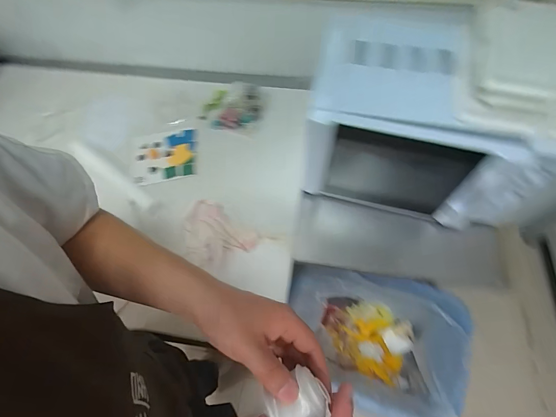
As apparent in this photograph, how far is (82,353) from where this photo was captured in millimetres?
246

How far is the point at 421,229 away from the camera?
70.2cm

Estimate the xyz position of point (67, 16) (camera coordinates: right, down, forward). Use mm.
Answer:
(-647, -590, 946)

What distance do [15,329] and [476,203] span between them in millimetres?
681

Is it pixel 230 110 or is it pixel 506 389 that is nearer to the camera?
pixel 230 110

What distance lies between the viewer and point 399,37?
0.825 metres

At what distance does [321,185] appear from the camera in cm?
72.0

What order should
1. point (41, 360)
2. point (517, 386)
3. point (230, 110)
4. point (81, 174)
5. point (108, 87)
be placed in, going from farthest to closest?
point (517, 386), point (108, 87), point (230, 110), point (81, 174), point (41, 360)

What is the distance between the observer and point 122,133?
891mm

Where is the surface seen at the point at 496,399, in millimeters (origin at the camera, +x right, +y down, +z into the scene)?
(1067, 935, 1503)

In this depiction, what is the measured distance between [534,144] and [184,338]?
705 millimetres

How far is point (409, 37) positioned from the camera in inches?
32.25

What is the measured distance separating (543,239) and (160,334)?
1.721 metres

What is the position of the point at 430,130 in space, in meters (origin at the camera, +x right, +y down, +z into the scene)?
(0.249, -0.127, 0.502)

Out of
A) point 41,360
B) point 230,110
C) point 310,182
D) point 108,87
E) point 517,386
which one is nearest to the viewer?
point 41,360

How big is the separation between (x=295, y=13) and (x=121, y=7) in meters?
0.498

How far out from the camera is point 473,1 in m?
0.726

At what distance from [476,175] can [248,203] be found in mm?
487

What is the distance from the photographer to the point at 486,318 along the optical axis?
167.7 cm

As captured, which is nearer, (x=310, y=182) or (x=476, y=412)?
(x=310, y=182)

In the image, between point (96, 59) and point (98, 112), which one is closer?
point (98, 112)

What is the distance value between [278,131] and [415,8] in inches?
17.68

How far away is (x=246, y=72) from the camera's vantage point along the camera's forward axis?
0.989 m
